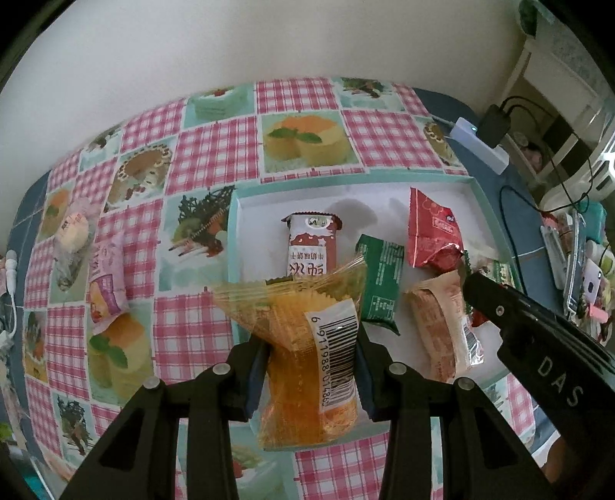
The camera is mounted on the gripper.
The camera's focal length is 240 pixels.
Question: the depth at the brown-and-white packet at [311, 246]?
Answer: 19.4 cm

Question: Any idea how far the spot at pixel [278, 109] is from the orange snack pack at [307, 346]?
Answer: 33.1 cm

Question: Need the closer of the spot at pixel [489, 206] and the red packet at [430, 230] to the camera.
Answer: The red packet at [430, 230]

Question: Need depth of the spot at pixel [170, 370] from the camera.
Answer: 18.0 cm

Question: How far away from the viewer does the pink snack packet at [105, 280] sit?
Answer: 17.2 cm

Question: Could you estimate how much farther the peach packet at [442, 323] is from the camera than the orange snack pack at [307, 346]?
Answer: 7.2 cm

